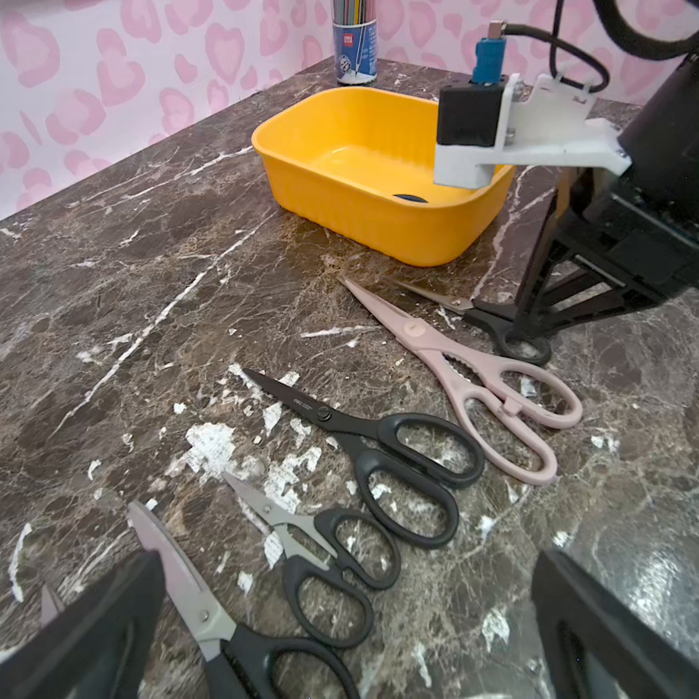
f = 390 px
### Up-down offset from the TCP line to the black-handled scissors seen at (228, 642), per the wrist camera? Round it. Answer in a sentence.
On the wrist cam picture, the black-handled scissors seen at (228, 642) are away from where the fingers aim, vertically, by 0.11 meters down.

### Estimate the distance from the fingertips to the cream-handled scissors seen at (414, 333). Round it. Answer in a sentence.
Measured from the fingertips, the cream-handled scissors seen at (414, 333) are 0.21 meters away.

### How far in front of the end effector tip, along its axis, is the black-handled scissors seen at (228, 642)? Round it. Answer in a sentence.
Ignoring sideways offset, the black-handled scissors seen at (228, 642) are ahead of the fingertips along the tool axis by 0.04 meters.

